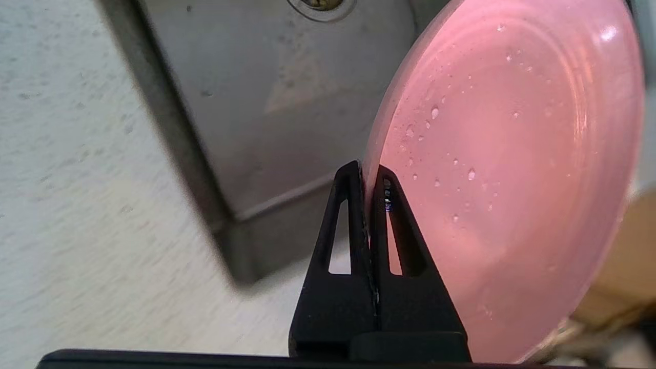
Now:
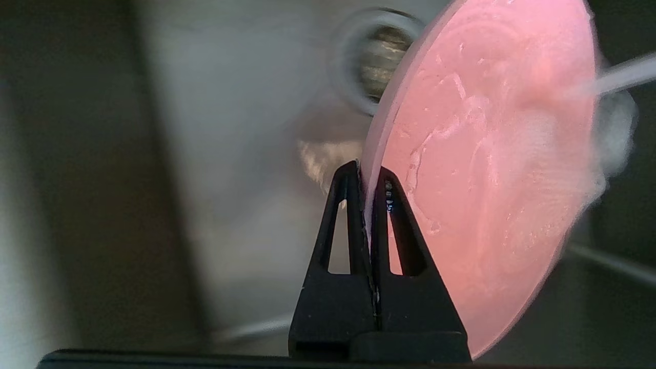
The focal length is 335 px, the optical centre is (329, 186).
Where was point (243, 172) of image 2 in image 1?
[229, 79]
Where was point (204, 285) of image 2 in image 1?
[217, 174]
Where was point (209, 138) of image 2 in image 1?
[195, 54]
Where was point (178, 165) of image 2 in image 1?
[175, 79]
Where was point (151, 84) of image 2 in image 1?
[141, 15]
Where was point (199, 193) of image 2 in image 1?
[197, 100]
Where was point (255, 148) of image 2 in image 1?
[234, 59]
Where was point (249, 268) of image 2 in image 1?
[251, 156]
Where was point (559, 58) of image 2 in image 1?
out of view
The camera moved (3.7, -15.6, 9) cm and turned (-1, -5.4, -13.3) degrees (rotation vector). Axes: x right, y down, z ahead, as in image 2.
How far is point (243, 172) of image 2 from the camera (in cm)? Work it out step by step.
In image 1: (229, 79)
Lens distortion: small
With the camera's turn undone = (229, 79) rotated by (1, 5.4, 13.3) degrees = (289, 58)
Parallax in y = 58 − 172 = -114 px
Pixels from centre = 58 − 186 = -128 px
Depth = (focal length × move down − pixels from centre × move ahead) ÷ parallax = (335 × (-15.6) − (-128) × 9) ÷ (-114) = (-5226 − (-1152)) ÷ (-114) = -4074 ÷ (-114) = 35.7 cm
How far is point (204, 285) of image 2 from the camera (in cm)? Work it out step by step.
In image 1: (217, 174)
Lens distortion: small
With the camera's turn undone = (217, 174) rotated by (1, 5.4, 13.3) degrees = (257, 147)
Parallax in y = 147 − 285 = -138 px
Pixels from centre = 147 − 186 = -39 px
Depth = (focal length × move down − pixels from centre × move ahead) ÷ parallax = (335 × (-15.6) − (-39) × 9) ÷ (-138) = (-5226 − (-351)) ÷ (-138) = -4875 ÷ (-138) = 35.3 cm
